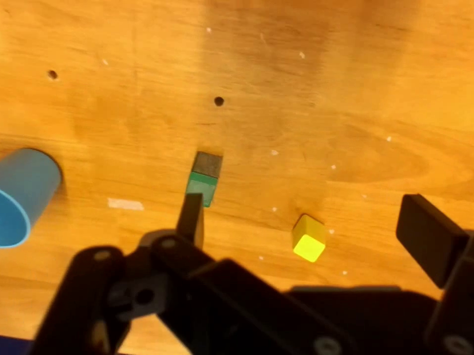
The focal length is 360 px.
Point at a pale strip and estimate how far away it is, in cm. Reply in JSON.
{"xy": [125, 203], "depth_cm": 42.2}
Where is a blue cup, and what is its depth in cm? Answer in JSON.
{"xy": [13, 192], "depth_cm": 32.3}
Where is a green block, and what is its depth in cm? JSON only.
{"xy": [204, 180], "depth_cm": 35.7}
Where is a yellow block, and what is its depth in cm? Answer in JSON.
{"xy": [308, 239], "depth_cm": 38.5}
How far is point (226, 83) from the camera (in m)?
0.34
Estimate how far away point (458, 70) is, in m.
0.32
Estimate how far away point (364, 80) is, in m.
0.33
